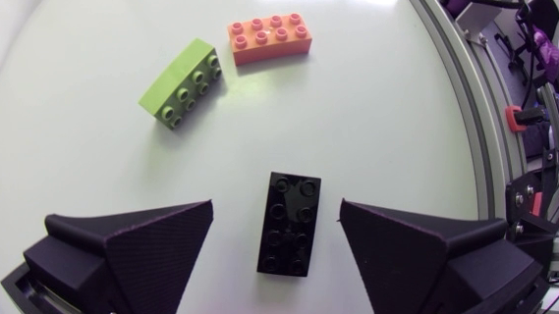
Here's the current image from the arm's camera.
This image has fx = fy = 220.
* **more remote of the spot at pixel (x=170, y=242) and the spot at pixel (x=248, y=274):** The spot at pixel (x=248, y=274)
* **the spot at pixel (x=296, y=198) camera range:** 5.2 inches
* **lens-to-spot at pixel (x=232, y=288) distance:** 5.3 inches
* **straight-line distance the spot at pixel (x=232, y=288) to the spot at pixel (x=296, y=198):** 3.2 inches
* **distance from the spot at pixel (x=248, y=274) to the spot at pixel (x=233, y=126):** 4.2 inches
